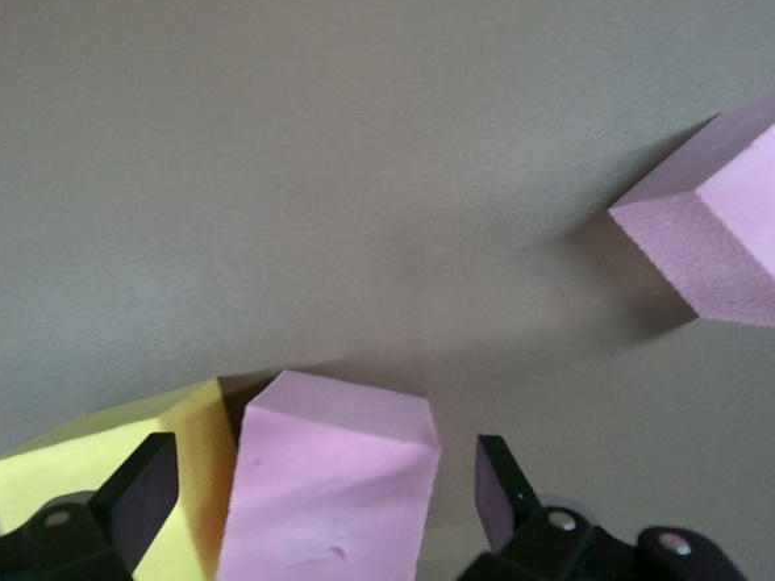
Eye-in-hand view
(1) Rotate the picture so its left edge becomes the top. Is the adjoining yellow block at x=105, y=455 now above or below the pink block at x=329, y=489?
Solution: above
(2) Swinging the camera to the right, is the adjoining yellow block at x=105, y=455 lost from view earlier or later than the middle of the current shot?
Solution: earlier
